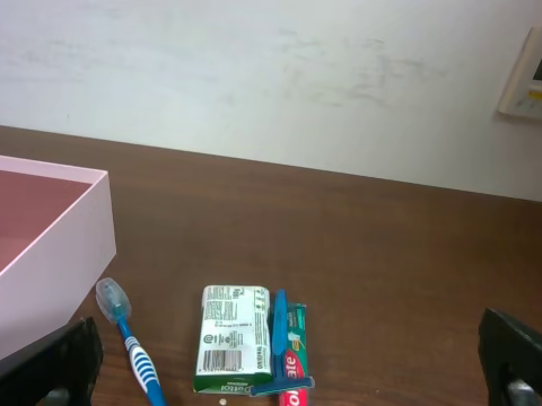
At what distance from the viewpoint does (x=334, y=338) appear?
1.027 feet

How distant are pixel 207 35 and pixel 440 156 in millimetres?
420

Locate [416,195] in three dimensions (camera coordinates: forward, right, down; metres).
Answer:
(0.589, 0.235, -0.012)

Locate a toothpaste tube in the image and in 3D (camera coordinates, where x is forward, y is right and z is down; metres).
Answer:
(296, 367), at (0.253, 0.018, 0.114)

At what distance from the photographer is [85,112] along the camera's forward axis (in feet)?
1.99

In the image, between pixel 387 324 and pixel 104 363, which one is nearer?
pixel 104 363

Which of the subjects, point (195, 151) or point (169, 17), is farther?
point (195, 151)

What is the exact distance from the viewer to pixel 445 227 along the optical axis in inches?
20.10

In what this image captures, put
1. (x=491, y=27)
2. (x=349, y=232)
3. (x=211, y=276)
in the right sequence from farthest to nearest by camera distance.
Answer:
1. (x=491, y=27)
2. (x=349, y=232)
3. (x=211, y=276)

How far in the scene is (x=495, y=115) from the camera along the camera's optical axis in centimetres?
56.8

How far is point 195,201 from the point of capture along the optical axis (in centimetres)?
48.5

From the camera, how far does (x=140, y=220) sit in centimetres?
42.9

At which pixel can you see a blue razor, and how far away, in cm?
[279,340], 26.9 cm

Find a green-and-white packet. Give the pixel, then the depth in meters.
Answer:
[232, 340], 0.260 meters

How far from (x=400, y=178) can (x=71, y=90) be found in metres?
0.56

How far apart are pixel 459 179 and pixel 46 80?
2.304ft

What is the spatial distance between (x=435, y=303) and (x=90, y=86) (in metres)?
0.58

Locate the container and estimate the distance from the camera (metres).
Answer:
[88, 241], 0.306 metres

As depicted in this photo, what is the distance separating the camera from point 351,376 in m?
0.28

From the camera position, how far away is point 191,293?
33.7cm

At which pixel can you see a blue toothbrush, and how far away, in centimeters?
(133, 343), 26.8 centimeters

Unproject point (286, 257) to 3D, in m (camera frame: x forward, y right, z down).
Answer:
(0.404, 0.017, 0.060)
